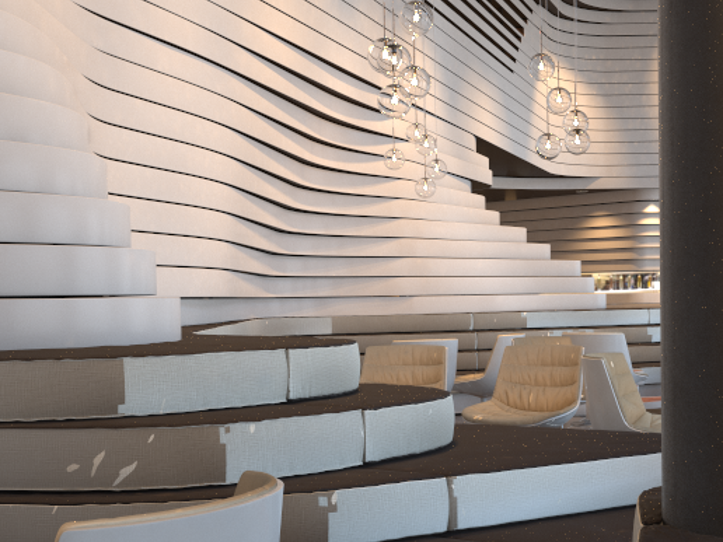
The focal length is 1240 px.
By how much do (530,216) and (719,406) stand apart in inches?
763

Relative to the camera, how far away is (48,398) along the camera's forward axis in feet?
11.3

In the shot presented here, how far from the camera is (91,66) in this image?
639 centimetres

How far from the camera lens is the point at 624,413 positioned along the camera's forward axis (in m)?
5.80

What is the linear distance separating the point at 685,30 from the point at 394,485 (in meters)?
1.94

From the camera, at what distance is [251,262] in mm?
9169

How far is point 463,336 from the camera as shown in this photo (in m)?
11.6

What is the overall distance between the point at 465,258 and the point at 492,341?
1.09 metres

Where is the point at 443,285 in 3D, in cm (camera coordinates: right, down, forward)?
(78, 14, 1179)

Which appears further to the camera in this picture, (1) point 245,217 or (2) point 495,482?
(1) point 245,217

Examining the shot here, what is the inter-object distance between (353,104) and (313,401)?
6.95m

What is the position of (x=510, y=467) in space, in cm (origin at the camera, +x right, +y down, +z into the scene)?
(44, 59, 364)

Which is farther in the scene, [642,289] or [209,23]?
[642,289]

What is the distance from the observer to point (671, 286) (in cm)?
180

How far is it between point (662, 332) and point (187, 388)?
2.02 m

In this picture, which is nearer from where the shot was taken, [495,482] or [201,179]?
[495,482]

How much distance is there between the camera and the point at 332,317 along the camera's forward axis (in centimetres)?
1126

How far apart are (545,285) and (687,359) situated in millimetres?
10986

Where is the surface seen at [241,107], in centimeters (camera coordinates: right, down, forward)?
(-77, -106, 829)

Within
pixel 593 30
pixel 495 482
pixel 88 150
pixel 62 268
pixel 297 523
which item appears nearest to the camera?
pixel 297 523

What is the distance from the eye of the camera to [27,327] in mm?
4045

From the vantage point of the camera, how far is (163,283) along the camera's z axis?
707cm

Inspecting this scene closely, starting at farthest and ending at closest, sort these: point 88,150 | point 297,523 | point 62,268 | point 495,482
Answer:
1. point 88,150
2. point 62,268
3. point 495,482
4. point 297,523
